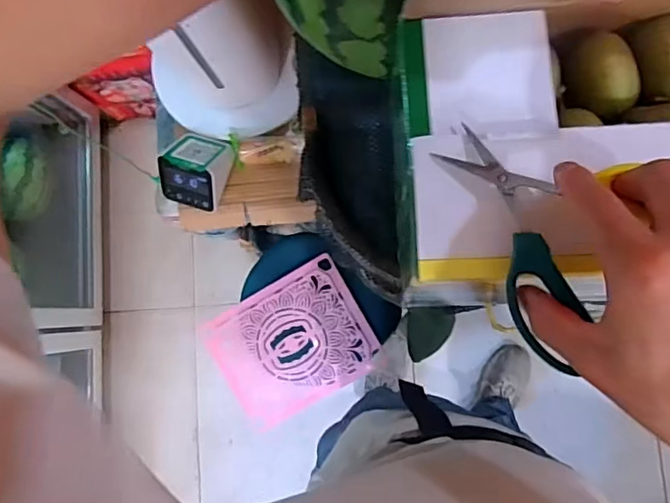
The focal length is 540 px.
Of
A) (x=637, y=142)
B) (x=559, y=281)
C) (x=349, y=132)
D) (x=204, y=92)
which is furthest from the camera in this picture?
(x=204, y=92)

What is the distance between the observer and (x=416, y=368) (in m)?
1.442

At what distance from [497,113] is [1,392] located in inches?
11.51

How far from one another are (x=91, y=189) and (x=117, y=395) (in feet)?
1.980

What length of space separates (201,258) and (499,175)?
1.369m

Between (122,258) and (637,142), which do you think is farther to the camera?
(122,258)

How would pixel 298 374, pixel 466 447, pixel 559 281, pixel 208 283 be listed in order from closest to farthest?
pixel 559 281 < pixel 466 447 < pixel 298 374 < pixel 208 283

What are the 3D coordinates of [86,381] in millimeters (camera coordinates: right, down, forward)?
(-617, 323, 1345)

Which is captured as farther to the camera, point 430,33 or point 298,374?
point 298,374

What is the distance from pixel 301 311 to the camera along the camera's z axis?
104.7 centimetres

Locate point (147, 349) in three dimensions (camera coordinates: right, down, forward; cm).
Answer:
(-56.0, 29.4, 162.0)

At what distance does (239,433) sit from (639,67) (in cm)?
144.1

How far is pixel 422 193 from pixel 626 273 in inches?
4.93

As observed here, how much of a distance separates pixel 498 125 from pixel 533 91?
3.0 cm

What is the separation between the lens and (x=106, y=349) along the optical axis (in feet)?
5.346

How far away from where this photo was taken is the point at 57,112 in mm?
1451

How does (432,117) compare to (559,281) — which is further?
(432,117)

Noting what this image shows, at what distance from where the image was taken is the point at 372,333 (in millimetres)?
1041

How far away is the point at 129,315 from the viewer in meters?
1.644

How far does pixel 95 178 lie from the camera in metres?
1.493

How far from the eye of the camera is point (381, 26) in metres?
0.370

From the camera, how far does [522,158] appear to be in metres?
0.322

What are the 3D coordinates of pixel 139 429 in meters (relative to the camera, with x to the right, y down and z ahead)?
(-0.566, 0.514, 1.567)
